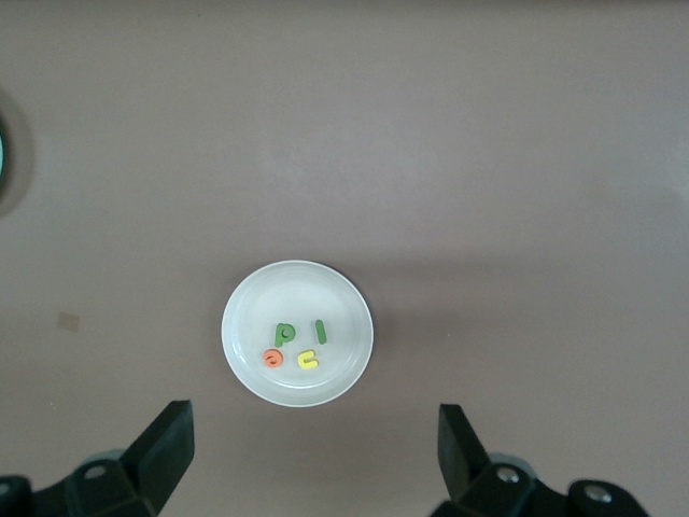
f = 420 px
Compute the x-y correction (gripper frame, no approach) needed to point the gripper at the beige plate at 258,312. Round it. The gripper should go 0.10 m to the left and 0.06 m down.
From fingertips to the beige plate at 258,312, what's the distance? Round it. Looks like 0.41 m.
